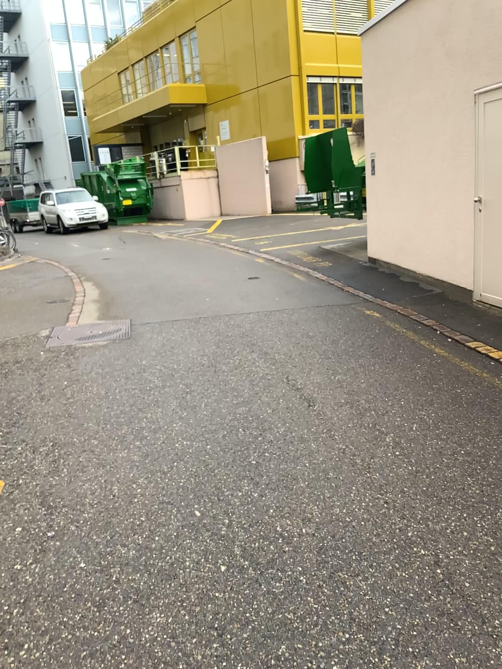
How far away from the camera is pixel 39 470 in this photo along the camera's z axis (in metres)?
3.08

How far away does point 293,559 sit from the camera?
227 cm

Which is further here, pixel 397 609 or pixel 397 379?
pixel 397 379

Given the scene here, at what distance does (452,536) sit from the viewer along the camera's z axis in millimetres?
2371

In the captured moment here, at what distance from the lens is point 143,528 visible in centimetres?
253

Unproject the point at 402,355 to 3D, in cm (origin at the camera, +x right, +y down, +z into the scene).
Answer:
(127, 23, 464)

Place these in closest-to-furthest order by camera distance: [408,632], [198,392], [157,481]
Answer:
[408,632] → [157,481] → [198,392]

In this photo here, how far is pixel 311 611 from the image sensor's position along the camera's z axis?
201 centimetres

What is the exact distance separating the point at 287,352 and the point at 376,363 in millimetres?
764

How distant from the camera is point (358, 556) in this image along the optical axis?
227 centimetres

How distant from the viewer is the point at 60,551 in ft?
7.89

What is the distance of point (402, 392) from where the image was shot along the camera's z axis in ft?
12.8

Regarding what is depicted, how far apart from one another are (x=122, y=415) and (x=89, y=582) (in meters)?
1.59

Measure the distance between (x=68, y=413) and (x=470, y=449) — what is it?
2578mm

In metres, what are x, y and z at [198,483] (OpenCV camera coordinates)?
(-0.26, 0.80, 2.87)

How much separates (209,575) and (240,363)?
98.2 inches

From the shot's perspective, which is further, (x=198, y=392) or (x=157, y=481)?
(x=198, y=392)

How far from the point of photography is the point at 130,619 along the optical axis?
2020 millimetres

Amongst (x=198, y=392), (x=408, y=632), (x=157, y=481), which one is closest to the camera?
(x=408, y=632)

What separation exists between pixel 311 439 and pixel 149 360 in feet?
6.42

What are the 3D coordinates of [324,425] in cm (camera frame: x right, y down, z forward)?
(46, 61, 344)

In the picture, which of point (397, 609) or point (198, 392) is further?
point (198, 392)

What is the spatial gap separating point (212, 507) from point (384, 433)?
119cm
